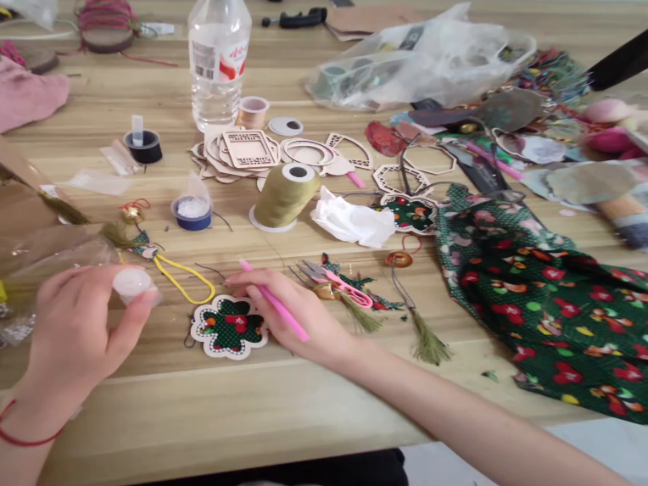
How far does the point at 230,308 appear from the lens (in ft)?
0.890

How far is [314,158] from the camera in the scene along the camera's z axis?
1.317 ft

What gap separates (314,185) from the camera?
264mm

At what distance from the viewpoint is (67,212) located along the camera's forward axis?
0.180m

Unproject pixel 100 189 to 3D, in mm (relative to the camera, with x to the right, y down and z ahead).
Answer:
(-286, -94, 272)

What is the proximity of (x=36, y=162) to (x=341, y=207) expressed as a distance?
1.390 ft

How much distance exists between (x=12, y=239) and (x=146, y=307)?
0.479 feet

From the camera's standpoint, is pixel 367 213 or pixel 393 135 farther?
pixel 393 135

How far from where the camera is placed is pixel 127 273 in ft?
0.485

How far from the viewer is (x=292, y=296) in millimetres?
235

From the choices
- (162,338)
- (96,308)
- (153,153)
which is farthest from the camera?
(153,153)

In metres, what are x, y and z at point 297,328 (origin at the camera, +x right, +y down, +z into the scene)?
(-0.022, 0.091, 0.221)

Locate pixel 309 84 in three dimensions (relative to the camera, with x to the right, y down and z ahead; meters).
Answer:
(-0.027, -0.380, 0.492)

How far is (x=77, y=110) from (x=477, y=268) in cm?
64.2

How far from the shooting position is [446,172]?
1.613 ft

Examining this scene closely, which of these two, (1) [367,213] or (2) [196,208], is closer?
(2) [196,208]

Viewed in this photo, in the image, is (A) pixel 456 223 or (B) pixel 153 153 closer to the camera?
(B) pixel 153 153

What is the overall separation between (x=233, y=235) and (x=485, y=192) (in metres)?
0.380

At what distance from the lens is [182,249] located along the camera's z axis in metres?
0.284

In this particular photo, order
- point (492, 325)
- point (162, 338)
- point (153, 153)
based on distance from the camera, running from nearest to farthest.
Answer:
point (162, 338), point (153, 153), point (492, 325)

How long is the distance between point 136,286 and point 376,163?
41.4 cm

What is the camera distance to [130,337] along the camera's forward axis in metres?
0.159

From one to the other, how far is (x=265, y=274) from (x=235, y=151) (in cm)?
22.4
